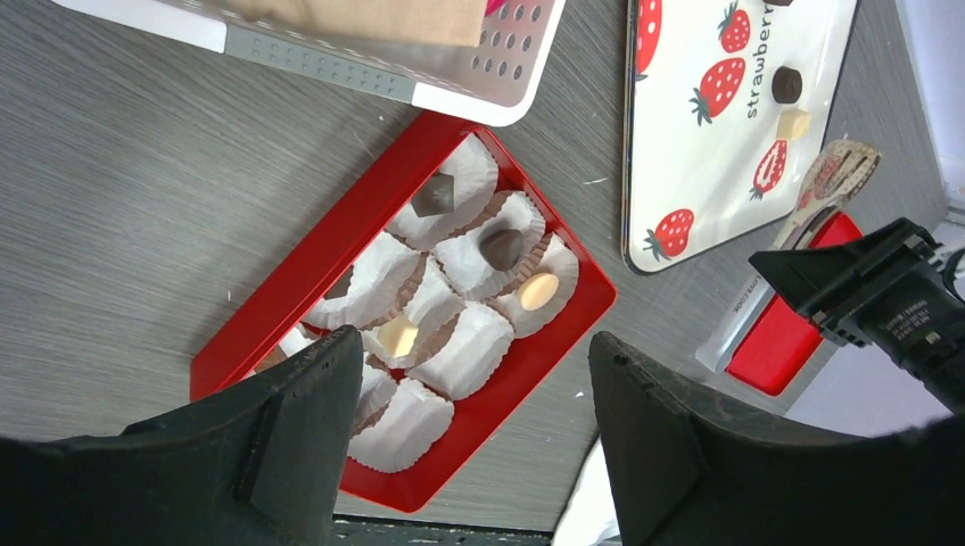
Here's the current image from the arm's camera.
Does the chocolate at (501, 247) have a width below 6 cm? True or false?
true
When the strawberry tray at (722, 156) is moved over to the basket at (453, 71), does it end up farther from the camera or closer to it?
closer
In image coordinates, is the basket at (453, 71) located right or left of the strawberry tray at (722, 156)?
left
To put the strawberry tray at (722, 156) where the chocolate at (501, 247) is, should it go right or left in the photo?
left
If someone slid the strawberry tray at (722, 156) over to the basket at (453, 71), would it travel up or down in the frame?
up
